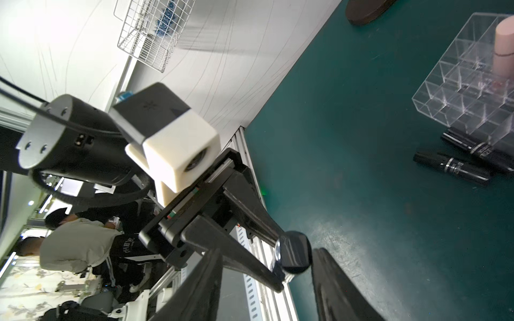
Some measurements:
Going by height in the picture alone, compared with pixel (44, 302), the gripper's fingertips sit higher.
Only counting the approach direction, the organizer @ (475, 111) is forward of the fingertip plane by 18.7cm.
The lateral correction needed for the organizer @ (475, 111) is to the right.
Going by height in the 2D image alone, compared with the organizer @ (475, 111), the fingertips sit lower.
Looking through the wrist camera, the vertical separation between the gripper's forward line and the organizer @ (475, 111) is 2.9cm up.
